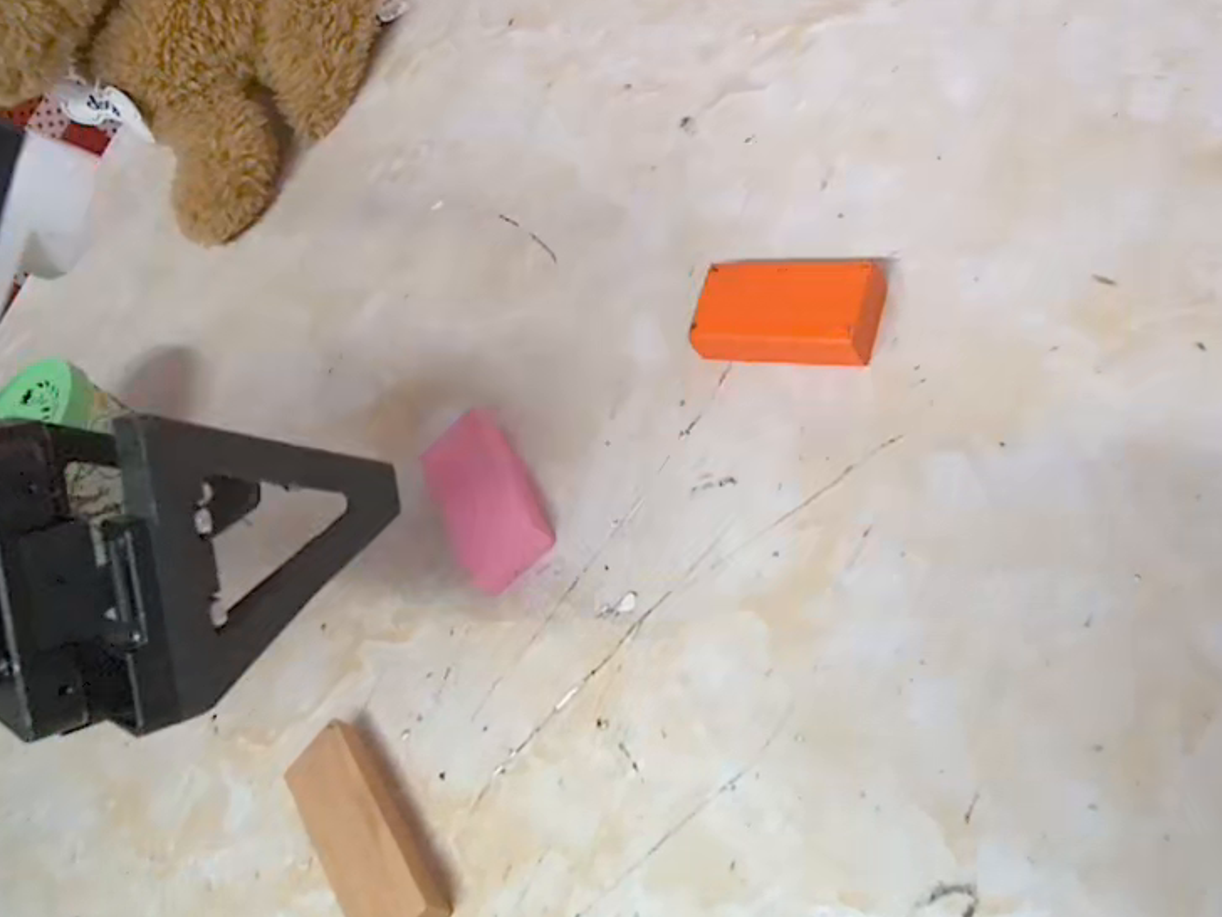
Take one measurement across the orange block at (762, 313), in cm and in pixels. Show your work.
Physical size ~ 6.2 cm
Edges: (697, 313), (880, 313)
Apparent size = 880 - 697 = 183 px
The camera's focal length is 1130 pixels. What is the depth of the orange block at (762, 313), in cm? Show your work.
Depth = focal length * physical size / apparent size = 1130 * 6.2 / 183 = 38.3 cm
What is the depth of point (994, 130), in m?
0.377
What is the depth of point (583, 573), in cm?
37.3
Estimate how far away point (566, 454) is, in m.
0.401
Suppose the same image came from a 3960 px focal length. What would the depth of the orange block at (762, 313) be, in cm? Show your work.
Depth = focal length * physical size / apparent size = 3960 * 6.2 / 183 = 134.2 cm
